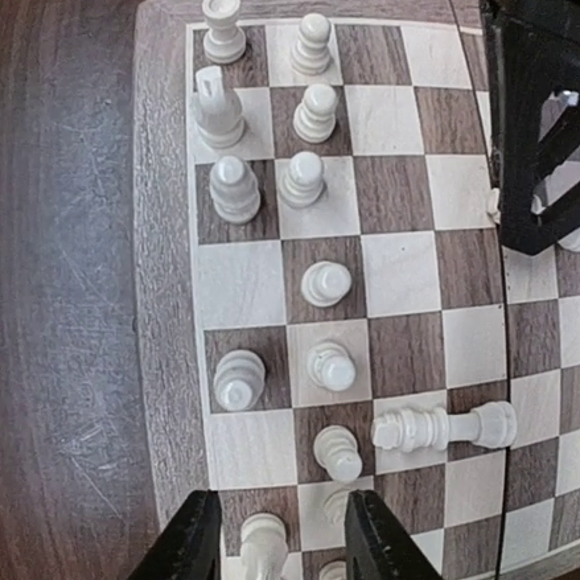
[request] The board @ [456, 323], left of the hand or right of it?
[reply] Right.
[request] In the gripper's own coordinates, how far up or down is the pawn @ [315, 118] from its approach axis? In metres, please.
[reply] Up by 0.077 m.
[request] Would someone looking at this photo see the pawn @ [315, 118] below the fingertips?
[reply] No.
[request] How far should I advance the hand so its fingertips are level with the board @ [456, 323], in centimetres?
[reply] 7.9 cm.
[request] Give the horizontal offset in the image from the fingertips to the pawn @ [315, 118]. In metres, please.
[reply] Right by 0.011 m.
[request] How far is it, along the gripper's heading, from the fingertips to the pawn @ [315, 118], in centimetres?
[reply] 9.1 cm.
